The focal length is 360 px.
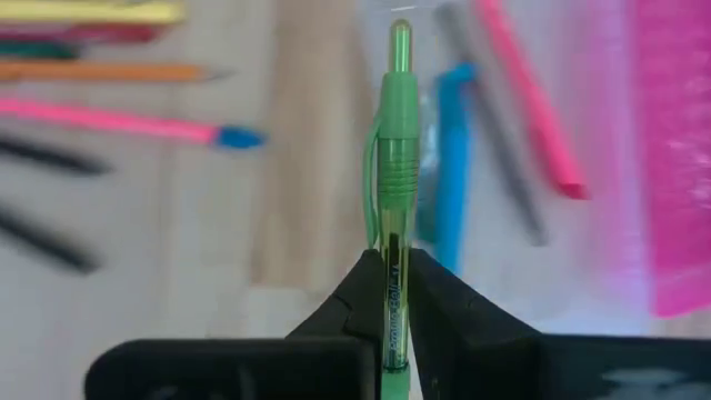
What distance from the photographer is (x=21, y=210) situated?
17.8cm

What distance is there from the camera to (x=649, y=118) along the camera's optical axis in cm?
23.3

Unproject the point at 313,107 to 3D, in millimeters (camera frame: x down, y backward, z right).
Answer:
(-53, -199, -24)

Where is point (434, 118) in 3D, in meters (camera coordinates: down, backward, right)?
(-0.048, -0.207, 0.045)

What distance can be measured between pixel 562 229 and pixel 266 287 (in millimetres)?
186

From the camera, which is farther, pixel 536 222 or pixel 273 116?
pixel 536 222

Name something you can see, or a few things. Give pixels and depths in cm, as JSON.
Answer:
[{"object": "green pen", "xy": [396, 145], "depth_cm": 9.9}]

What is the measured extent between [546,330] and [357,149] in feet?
0.556

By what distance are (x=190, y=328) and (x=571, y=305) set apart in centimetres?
23.5

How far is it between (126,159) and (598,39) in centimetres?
28.2

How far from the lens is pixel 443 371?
0.065 metres

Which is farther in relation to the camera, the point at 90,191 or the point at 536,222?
the point at 536,222

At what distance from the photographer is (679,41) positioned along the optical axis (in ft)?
0.756

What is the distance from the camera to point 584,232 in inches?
9.10

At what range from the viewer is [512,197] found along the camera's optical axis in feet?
0.724

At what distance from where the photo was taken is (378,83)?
0.203 meters

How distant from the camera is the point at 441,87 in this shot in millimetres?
203

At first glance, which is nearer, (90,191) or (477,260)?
(90,191)
